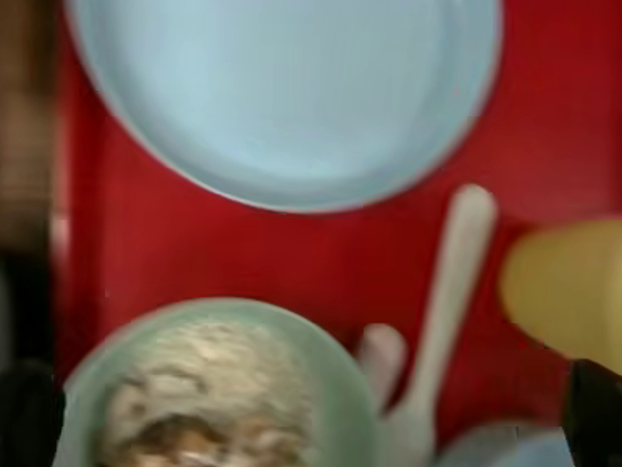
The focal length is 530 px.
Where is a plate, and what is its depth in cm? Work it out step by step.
Pixel: (288, 31)
Edges: (84, 60), (496, 60)
Size in pixels = 496 − 84 = 412 px
Real size ≈ 18.5 cm
Depth = focal length × real size / size in pixels = 530 × 18.5 / 412 = 23.8 cm
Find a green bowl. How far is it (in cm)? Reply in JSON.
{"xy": [306, 340], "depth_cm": 23.7}
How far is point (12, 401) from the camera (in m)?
0.081
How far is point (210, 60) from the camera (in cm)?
23.2
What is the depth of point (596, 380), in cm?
8.5
